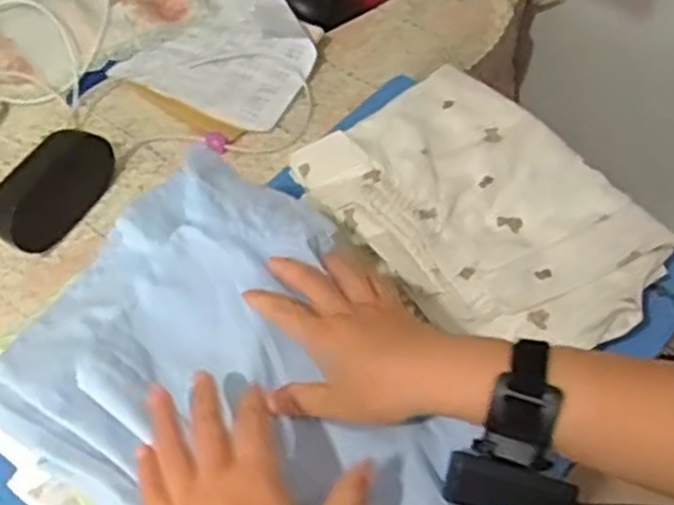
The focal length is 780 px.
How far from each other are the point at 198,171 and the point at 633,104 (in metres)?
0.743

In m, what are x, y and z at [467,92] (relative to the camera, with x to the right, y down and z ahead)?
(0.126, -0.152, 0.752)

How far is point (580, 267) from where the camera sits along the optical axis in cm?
64.3

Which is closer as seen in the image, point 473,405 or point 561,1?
point 473,405

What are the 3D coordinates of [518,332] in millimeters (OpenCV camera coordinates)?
(145, 64, 614)

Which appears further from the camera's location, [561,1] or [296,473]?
[561,1]

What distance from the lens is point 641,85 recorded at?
1058 mm

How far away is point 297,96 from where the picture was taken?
89.5 centimetres

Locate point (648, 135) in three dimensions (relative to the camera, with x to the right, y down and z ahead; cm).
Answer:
(44.9, -16.8, 111.4)

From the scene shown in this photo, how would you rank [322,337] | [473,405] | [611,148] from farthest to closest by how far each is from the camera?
[611,148]
[322,337]
[473,405]

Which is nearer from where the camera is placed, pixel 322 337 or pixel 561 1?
pixel 322 337

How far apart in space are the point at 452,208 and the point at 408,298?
9.0 centimetres

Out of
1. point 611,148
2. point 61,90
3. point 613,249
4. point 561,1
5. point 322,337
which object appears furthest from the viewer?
point 611,148

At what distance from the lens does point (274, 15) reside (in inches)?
36.39

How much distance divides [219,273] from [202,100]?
1.302 feet

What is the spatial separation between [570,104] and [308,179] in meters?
0.625

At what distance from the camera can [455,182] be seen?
68.9 centimetres

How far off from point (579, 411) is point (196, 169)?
0.324m

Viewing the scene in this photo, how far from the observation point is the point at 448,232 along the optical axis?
26.12 inches

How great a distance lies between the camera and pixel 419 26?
0.952 m

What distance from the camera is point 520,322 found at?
61.7 centimetres

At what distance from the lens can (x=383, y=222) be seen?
2.180 feet

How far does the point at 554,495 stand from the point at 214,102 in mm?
605
